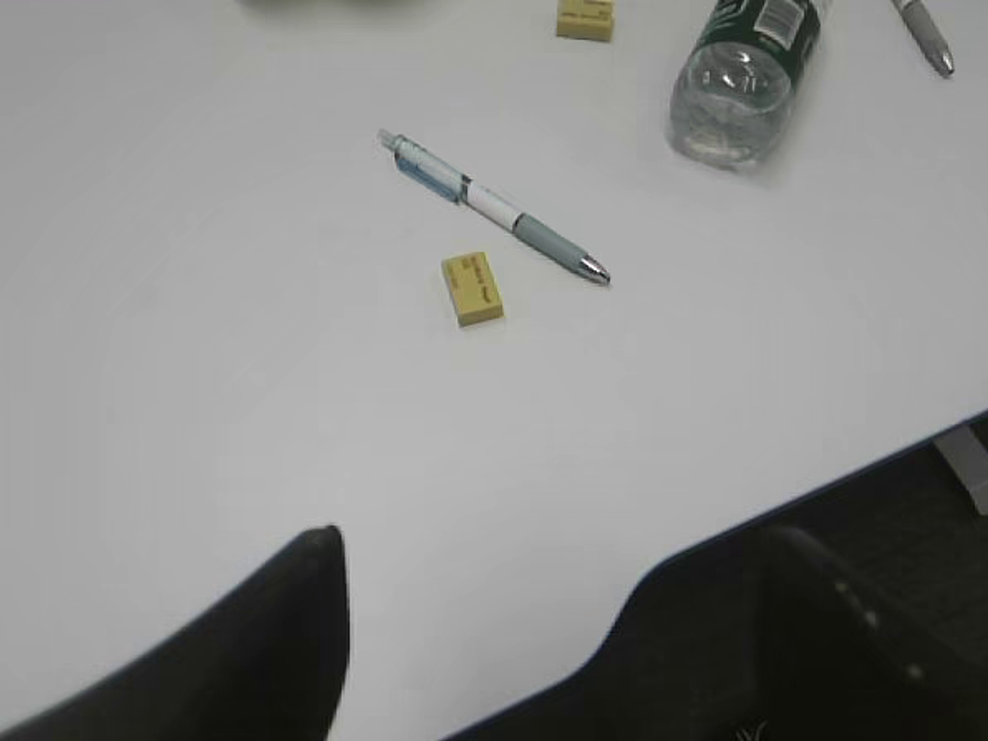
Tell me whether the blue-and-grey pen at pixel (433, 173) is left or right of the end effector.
Left
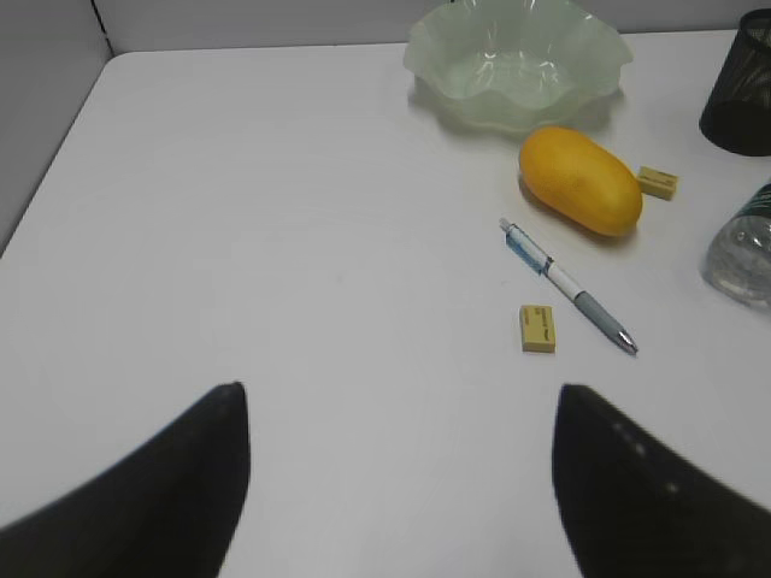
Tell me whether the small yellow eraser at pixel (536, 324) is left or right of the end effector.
Right
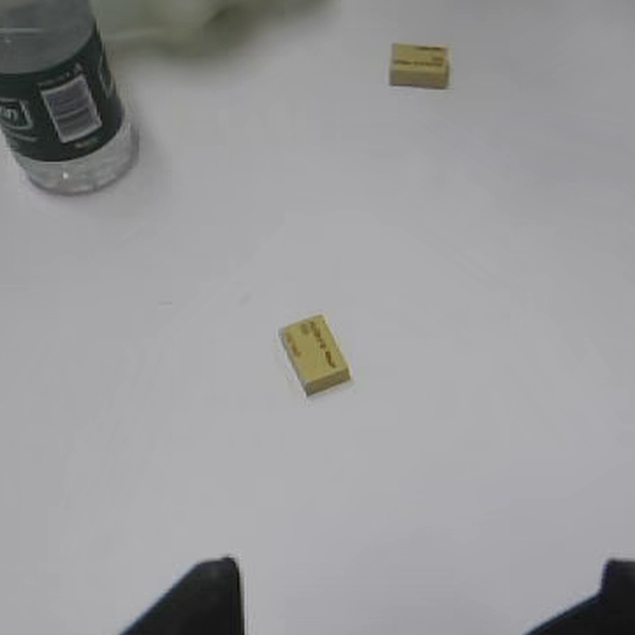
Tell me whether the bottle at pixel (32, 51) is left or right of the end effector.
Left
